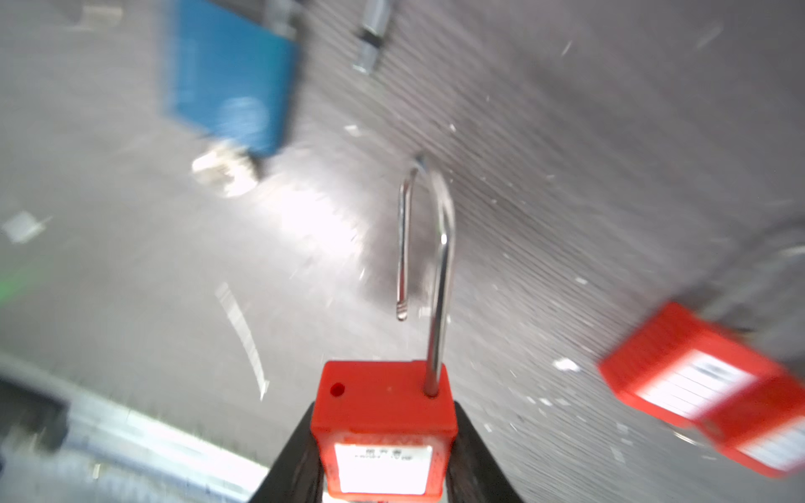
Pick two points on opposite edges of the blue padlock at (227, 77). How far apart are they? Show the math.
Physical span: about 3.8 cm
Edges: (168, 73), (292, 83)
Apparent span = sqrt((292 - 168)^2 + (83 - 73)^2) = 124 px
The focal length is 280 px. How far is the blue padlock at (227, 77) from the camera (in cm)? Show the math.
Depth = focal length * physical span / apparent span = 280 * 3.8 / 124 = 8.6 cm
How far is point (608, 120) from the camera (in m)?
0.097
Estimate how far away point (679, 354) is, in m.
0.118
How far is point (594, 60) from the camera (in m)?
0.090
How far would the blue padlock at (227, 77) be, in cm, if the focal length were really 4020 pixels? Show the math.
Depth = focal length * physical span / apparent span = 4020 * 3.8 / 124 = 123.2 cm
